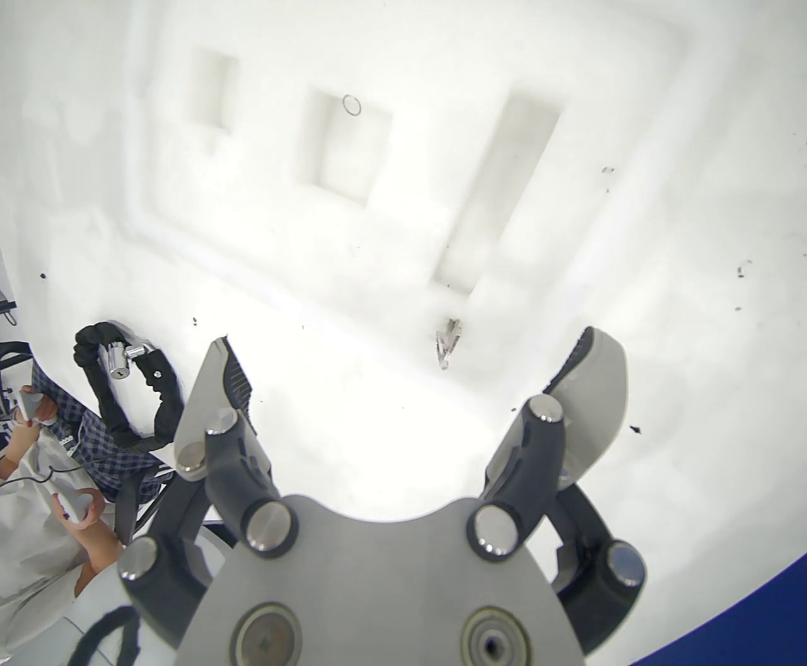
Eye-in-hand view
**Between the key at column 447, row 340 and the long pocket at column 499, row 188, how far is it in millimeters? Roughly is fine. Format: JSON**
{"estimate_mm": 83}

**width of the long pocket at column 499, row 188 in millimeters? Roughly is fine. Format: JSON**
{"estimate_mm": 23}

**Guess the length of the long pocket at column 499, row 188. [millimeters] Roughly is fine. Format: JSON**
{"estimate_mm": 92}

